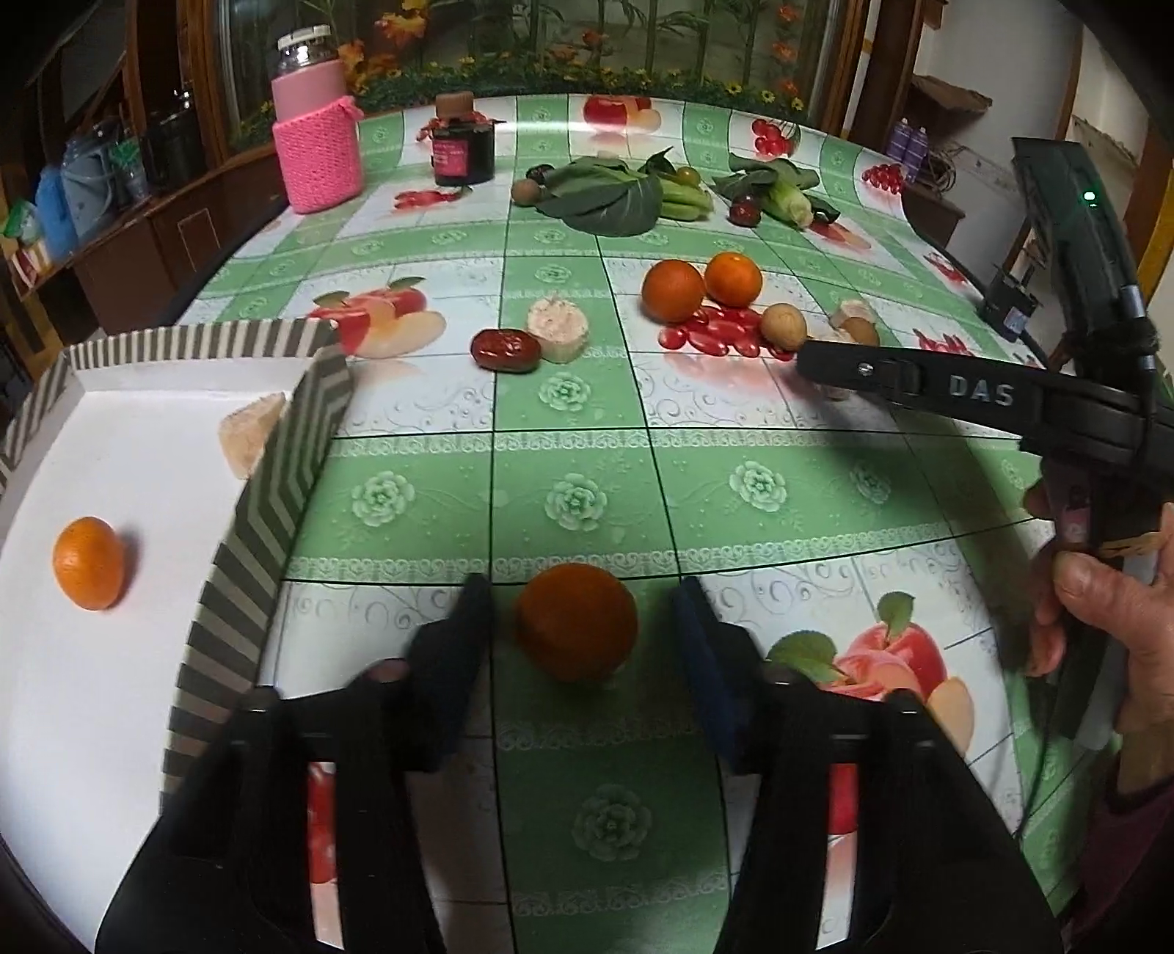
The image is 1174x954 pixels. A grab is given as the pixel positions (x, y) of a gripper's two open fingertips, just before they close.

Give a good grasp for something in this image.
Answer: [[481, 612], [672, 648]]

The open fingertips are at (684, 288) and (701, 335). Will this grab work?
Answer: Yes

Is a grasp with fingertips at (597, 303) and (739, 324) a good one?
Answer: Yes

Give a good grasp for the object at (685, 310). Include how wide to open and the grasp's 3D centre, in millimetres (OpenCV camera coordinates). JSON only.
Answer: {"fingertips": [[597, 288], [739, 336]], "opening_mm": 75, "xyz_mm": [42, -82, 208]}

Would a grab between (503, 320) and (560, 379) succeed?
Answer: Yes

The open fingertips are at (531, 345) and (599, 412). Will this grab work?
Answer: No

